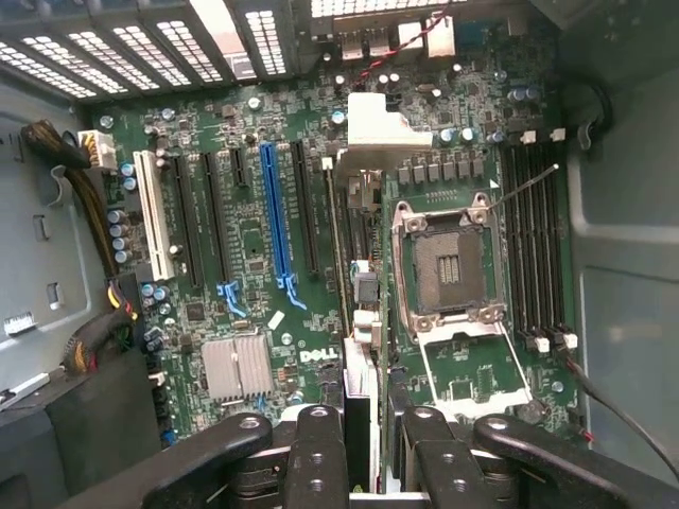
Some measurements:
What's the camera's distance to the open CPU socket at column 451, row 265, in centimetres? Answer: 30 centimetres.
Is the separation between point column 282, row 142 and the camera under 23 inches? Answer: Yes.
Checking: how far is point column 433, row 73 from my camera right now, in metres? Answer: 0.29 metres.
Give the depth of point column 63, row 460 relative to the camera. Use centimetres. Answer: 19 centimetres.
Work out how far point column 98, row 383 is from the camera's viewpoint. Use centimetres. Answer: 22 centimetres.
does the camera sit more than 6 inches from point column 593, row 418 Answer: Yes.
